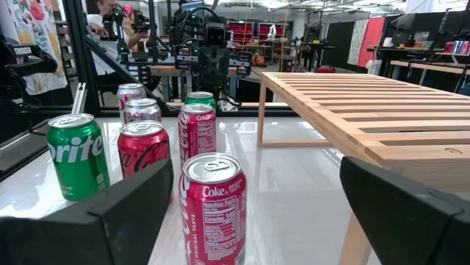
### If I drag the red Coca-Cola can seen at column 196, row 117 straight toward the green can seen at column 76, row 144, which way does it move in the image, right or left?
left

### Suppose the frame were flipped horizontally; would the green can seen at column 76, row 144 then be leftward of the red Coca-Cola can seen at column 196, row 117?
no

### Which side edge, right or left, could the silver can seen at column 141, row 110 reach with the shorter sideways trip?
left

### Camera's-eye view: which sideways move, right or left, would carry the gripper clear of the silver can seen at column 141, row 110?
right

